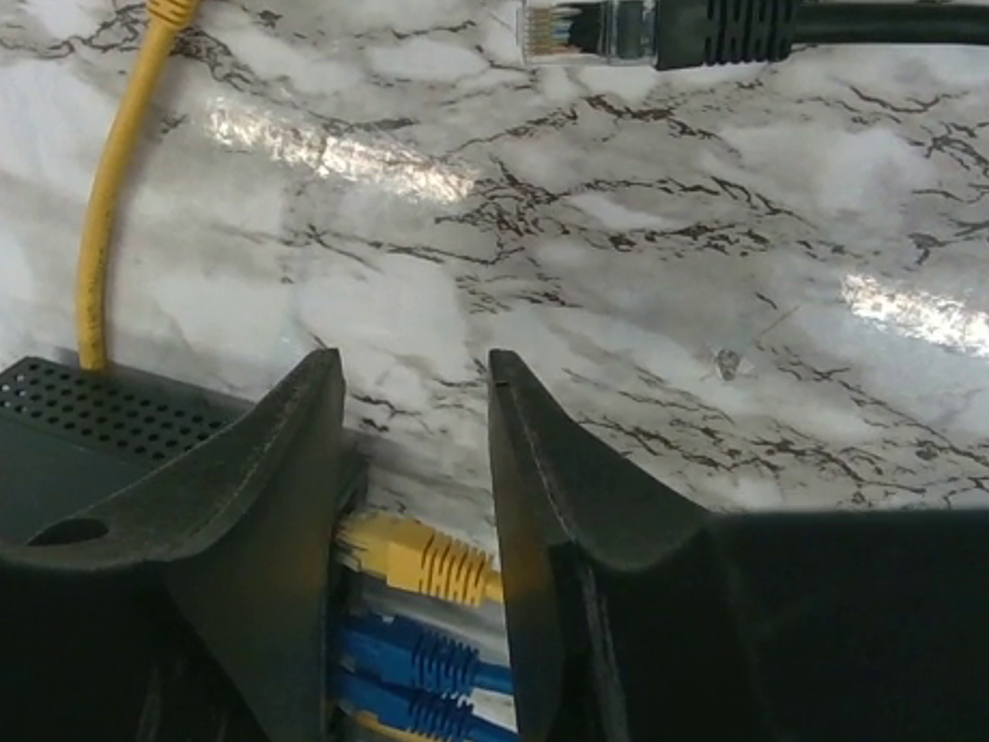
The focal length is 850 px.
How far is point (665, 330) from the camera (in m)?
0.173
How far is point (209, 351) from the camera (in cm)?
21.3
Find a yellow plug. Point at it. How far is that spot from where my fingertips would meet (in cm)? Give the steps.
Where the fingertips would meet: at (412, 368), depth ≈ 14.9 cm
Yellow plug: at (400, 551), depth ≈ 17.9 cm
Forward = object depth - fingertip depth = 17.9 - 14.9 = 3.0 cm
Right of the fingertips ≈ -0.4 cm
Down from the fingertips ≈ 4.3 cm
Straight-line distance = √(forward² + right² + down²) = √(3.0² + (-0.4)² + 4.3²) = 5.3 cm
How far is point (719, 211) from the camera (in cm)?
16.1
